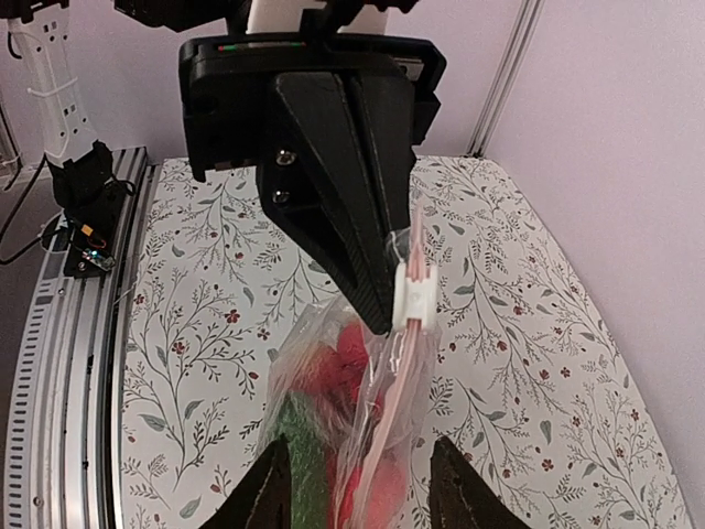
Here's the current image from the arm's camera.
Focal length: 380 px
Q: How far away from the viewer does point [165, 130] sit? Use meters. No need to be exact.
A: I'd estimate 0.63 m.
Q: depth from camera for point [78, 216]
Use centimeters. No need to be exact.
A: 42 cm from the camera.
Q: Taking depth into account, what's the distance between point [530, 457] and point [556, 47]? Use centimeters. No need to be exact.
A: Around 68 cm.
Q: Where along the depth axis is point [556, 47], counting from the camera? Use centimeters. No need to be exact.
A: Its depth is about 56 cm.
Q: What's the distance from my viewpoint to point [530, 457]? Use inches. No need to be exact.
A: I'd say 15 in.
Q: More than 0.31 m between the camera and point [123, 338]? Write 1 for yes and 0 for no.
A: 1
